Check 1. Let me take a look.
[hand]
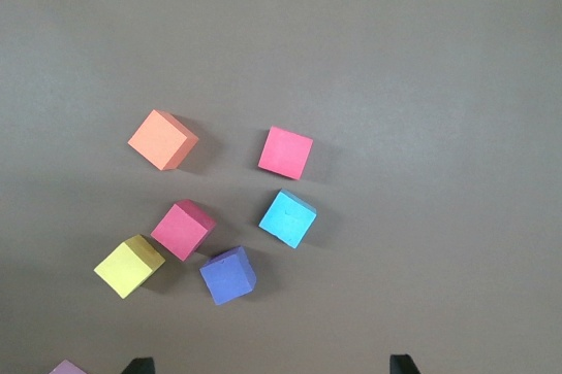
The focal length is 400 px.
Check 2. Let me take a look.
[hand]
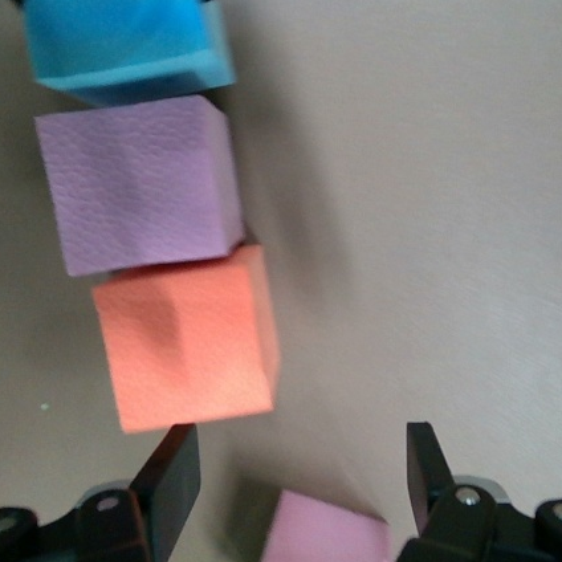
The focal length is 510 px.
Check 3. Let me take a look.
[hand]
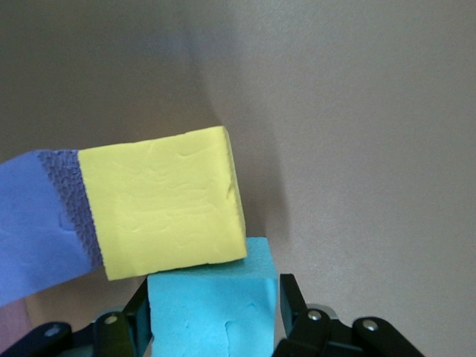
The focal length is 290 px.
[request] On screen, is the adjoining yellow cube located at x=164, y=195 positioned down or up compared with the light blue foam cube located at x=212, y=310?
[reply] Up.
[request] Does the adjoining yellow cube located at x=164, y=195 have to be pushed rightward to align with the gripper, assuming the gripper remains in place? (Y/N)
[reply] Y.
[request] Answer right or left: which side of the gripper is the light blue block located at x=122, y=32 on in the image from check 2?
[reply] Left.
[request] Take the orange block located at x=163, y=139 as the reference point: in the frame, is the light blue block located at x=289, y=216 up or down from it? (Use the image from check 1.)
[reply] Down.
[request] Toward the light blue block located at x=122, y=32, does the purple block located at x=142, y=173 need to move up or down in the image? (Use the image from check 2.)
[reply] Up.
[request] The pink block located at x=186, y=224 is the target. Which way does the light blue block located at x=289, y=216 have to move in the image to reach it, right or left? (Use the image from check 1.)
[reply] Left.
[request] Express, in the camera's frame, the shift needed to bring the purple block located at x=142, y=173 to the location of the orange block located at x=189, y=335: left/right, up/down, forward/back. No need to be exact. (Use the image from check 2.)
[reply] Right by 2 cm, down by 6 cm, forward by 1 cm.
